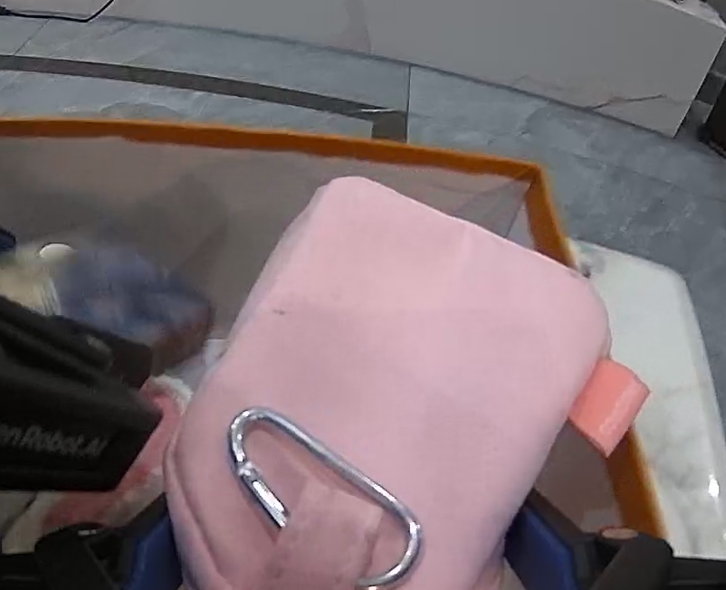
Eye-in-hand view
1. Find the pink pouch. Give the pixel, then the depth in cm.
(394,399), 12.9cm
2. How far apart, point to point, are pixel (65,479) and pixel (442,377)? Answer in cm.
In the real scene, pixel (65,479) and pixel (442,377) are separated by 7.4cm, point to point.
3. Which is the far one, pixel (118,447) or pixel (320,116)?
Comparing pixel (320,116) and pixel (118,447), the more distant object is pixel (320,116).
